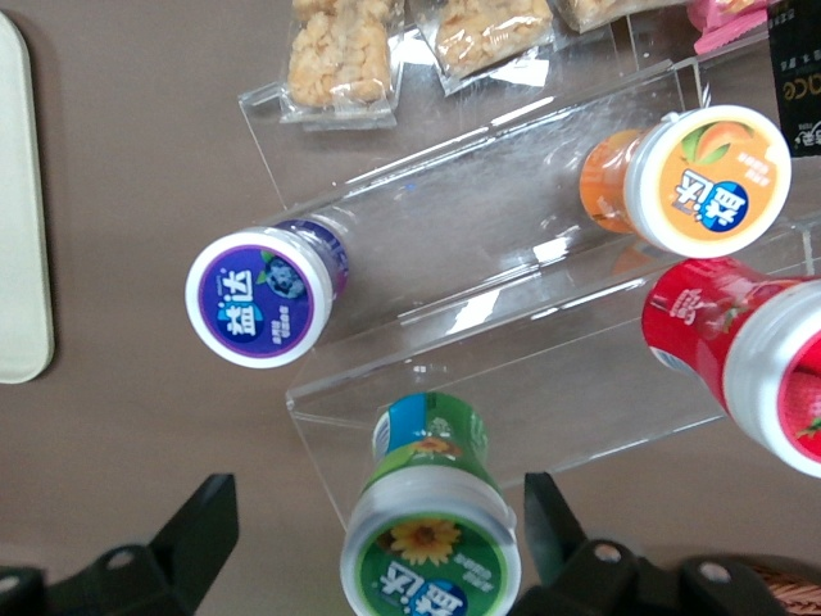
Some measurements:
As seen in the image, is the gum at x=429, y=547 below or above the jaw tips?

Below.

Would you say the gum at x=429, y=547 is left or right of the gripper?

Right.

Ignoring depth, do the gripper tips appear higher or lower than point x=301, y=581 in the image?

Higher.

